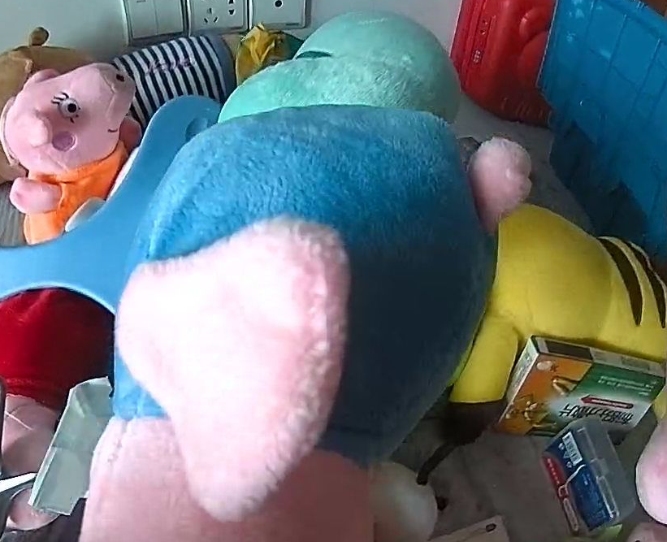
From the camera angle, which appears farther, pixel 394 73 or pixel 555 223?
pixel 555 223

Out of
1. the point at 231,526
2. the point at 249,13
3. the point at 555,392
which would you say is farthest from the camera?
the point at 249,13

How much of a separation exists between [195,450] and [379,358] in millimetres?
40

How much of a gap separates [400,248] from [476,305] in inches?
1.14

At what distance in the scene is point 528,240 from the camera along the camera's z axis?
0.377 metres

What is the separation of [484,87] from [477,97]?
2.7 cm

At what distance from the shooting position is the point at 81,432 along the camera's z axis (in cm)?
19.0

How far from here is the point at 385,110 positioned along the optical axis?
0.409ft

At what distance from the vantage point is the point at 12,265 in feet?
0.997

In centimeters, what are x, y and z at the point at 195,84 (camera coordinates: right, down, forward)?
(-14.1, -21.6, 52.1)

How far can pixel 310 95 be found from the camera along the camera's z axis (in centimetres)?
24.7

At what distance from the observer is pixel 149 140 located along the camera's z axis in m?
0.338

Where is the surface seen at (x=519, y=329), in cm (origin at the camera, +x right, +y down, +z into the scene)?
(14.3, 3.7, 36.2)

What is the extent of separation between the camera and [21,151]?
33.9 cm

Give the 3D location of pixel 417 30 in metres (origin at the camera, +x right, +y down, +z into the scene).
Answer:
(0.062, -0.159, 0.300)

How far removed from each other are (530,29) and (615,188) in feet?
0.932

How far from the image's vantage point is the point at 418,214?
10.6 cm

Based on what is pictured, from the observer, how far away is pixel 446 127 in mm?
126

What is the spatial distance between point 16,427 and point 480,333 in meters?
0.325

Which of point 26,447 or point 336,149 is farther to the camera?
point 26,447

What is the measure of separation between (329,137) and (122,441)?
79 millimetres

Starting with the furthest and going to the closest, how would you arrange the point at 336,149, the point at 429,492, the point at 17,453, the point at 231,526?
the point at 429,492 > the point at 17,453 > the point at 336,149 > the point at 231,526

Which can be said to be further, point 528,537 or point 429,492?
point 528,537
